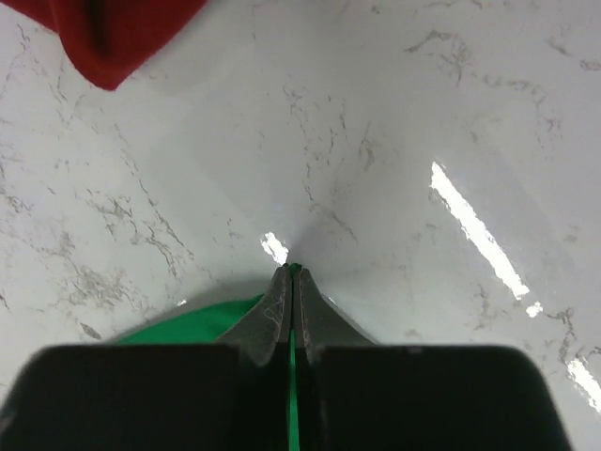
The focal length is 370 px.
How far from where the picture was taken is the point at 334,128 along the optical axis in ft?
0.438

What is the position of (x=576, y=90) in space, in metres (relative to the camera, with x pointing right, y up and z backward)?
(0.087, 0.043, -0.114)

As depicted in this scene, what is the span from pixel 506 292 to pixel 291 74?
0.372 ft

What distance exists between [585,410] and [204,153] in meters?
0.182

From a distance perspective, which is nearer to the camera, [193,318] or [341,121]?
[341,121]

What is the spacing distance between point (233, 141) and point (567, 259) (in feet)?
0.426

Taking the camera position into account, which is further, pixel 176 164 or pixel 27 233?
pixel 27 233

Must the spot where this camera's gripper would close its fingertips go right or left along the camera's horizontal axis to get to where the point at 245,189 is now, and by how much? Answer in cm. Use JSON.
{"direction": "left", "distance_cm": 2.0}

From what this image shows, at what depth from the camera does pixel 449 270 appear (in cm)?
13.9

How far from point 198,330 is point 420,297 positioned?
0.323 feet

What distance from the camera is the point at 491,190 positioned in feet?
0.419

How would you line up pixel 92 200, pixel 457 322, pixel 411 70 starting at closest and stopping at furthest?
1. pixel 411 70
2. pixel 457 322
3. pixel 92 200

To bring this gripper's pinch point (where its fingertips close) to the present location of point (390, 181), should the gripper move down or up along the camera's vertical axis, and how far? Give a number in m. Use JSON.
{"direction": "up", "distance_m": 0.037}

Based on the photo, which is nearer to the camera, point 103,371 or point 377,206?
point 103,371

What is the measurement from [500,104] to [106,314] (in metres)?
0.196

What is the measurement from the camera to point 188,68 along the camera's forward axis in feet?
0.456

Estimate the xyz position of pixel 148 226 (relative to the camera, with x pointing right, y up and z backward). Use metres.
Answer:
(-0.067, 0.000, -0.164)

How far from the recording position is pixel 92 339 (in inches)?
7.58

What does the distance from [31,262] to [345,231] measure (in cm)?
16.2

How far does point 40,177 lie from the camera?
0.555ft

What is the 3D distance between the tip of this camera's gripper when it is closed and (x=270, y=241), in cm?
1.8

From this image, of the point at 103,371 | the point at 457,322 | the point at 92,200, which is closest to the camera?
the point at 103,371

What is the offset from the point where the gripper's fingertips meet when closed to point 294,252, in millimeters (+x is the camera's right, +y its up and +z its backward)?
(0, 10, -3)

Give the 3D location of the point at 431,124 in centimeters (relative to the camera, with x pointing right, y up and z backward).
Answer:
(4.6, 3.5, -12.6)

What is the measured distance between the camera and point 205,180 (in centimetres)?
15.1

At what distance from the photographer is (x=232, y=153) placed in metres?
0.145

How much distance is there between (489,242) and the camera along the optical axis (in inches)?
5.24
